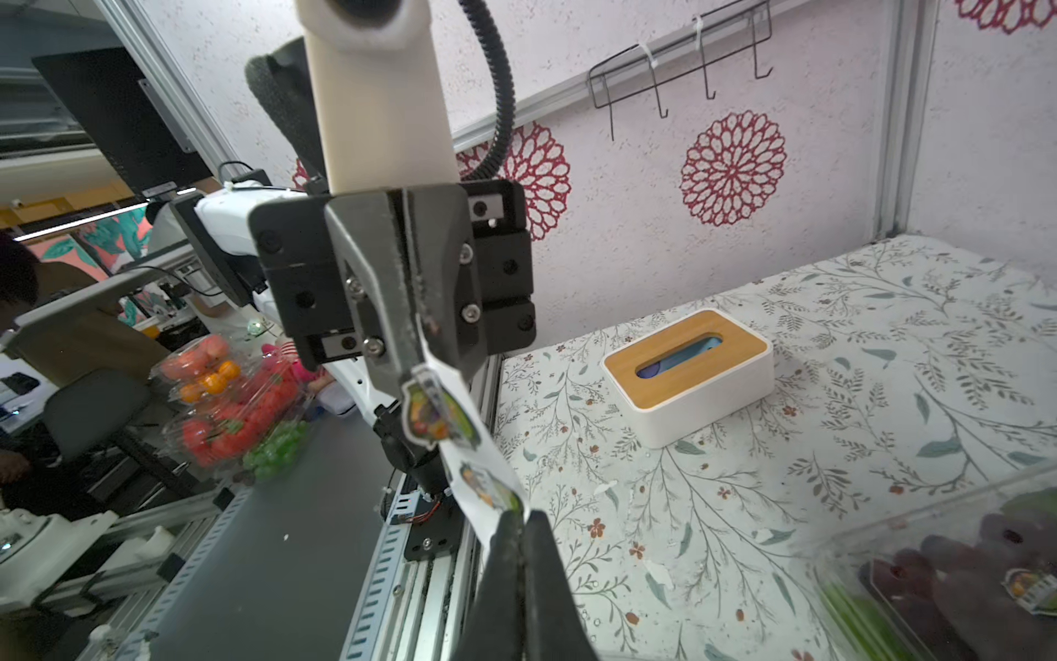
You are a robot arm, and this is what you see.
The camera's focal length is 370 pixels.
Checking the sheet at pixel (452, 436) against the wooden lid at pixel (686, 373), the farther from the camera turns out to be the wooden lid.
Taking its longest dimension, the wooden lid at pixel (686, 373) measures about 17.0 cm.
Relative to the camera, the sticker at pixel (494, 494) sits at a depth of 9.3 cm.
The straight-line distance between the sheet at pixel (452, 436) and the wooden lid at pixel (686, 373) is 41.4 cm.
